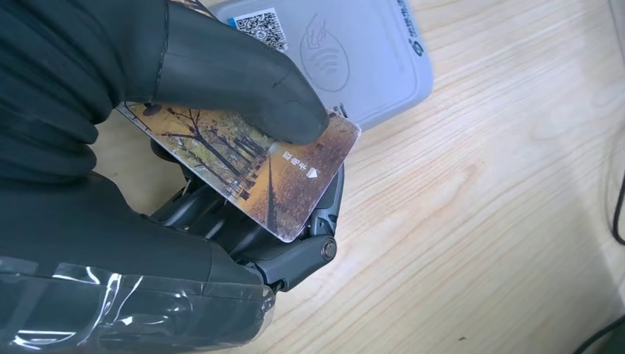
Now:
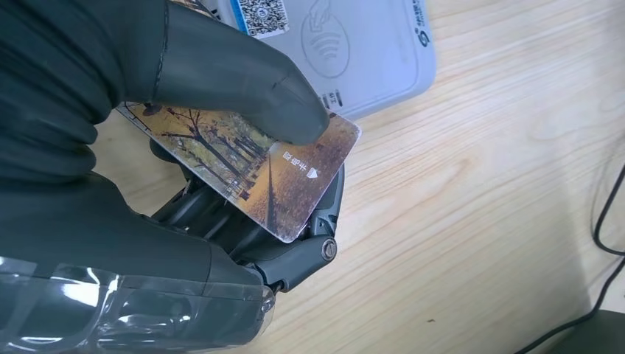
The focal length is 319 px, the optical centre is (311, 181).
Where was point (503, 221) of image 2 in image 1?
[520, 224]
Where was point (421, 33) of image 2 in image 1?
[414, 43]
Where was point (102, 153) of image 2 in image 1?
hidden
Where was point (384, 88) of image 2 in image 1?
[386, 98]
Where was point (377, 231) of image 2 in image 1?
[395, 246]
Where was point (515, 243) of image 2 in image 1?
[536, 246]
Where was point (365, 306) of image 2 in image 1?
[392, 328]
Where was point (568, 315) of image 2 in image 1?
[604, 319]
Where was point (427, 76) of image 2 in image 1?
[426, 83]
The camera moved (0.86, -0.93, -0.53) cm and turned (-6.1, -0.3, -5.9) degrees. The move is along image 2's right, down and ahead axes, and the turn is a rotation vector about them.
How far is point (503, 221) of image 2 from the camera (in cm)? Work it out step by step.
Same point in image 1: (520, 224)
Lens distortion: small
Corrected for the turn = (520, 224) rotated by (6.1, 0.3, 5.9) degrees = (516, 211)
Disparity in x = 516 - 503 = 13 px
Pixels from centre = 516 - 311 = 205 px
Depth = (focal length · move right - pixels from centre · move ahead) / disparity = (319 · 0.86 - 205 · (-0.53)) / 13 = (274.34 - (-108.65)) / 13 = 382.99 / 13 = 29.5 cm
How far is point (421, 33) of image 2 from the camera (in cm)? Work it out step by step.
Same point in image 1: (414, 43)
Lens distortion: small
Corrected for the turn = (414, 43) rotated by (6.1, 0.3, 5.9) degrees = (438, 13)
Disparity in y = 13 - 33 = -20 px
Pixels from centre = 13 - 181 = -168 px
Depth = (focal length · move down - pixels from centre · move ahead) / disparity = (319 · (-0.93) - (-168) · (-0.53)) / (-20) = (-296.67 - 89.04) / (-20) = -385.71 / (-20) = 19.3 cm
